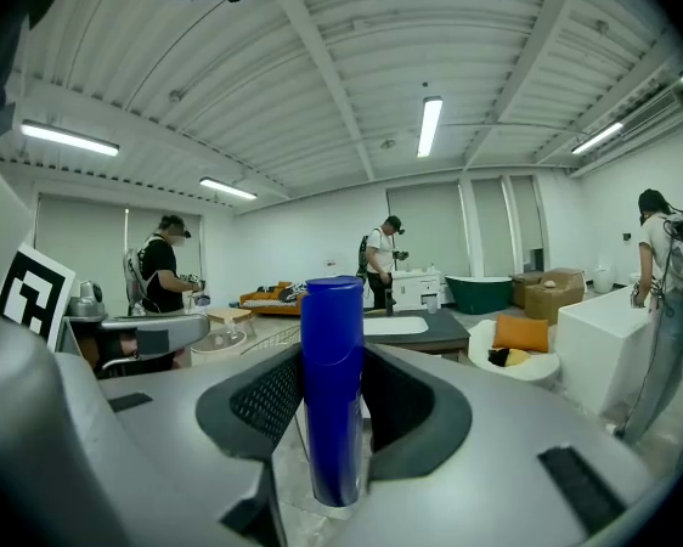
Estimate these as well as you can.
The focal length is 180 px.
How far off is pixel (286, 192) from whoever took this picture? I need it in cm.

The depth is 368.5 cm.

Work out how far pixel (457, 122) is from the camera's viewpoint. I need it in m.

Pixel (457, 122) sits about 1.799 m away.

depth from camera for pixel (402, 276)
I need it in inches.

Pixel (402, 276) sits about 121.2 in away.

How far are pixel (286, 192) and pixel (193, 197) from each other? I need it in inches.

Estimated: 87.5 in.

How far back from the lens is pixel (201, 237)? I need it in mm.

Its depth is about 3721 mm.

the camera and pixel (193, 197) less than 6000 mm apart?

Yes.

